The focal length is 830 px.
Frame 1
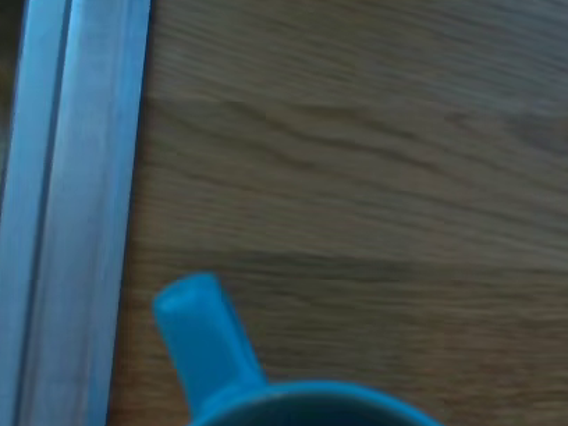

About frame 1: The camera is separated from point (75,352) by 25.4 cm.
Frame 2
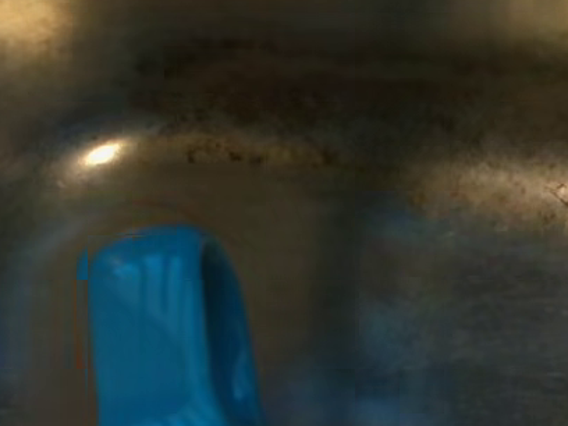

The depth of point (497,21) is 18.7 cm.
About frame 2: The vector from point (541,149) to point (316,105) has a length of 5.6 cm.
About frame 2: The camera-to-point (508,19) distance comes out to 18.6 cm.
